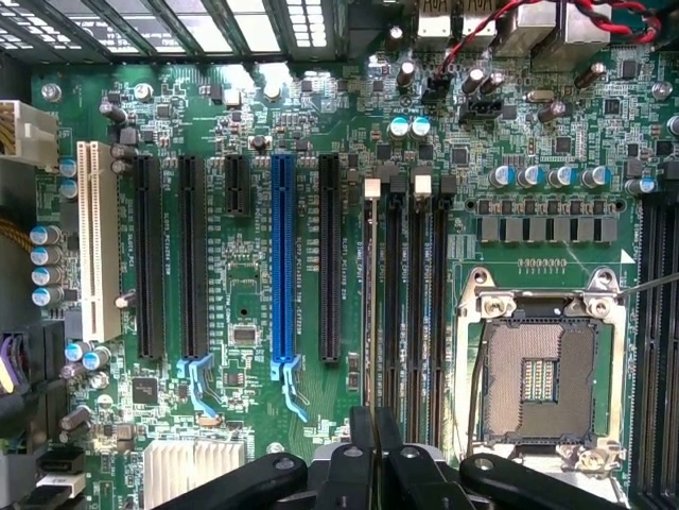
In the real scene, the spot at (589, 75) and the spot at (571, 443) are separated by 16.4 cm, point to point.
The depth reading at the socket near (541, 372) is 19.1 cm.
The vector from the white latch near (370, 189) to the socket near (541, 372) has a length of 11.5 cm.
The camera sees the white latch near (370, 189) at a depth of 17.6 cm.
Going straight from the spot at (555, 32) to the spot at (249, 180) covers 13.7 cm.
